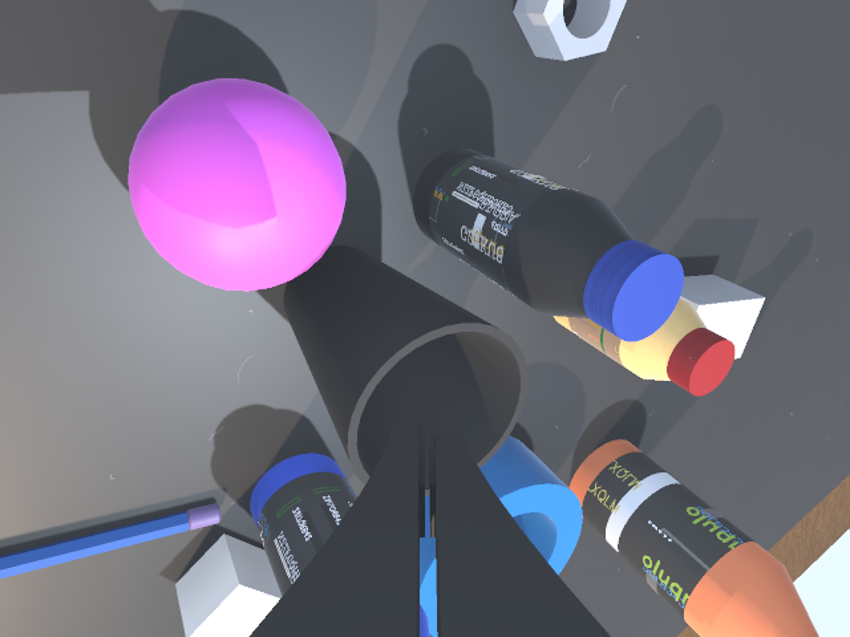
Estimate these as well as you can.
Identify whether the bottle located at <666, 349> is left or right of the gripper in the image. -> Right.
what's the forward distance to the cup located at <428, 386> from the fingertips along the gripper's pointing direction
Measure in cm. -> 9.8 cm.
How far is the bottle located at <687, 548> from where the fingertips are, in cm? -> 30.3 cm.
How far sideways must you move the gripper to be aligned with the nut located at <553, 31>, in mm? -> 52 mm to the right.
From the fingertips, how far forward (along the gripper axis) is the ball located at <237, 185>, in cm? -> 6.7 cm.
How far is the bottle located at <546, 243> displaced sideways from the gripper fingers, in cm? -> 4.0 cm to the right.
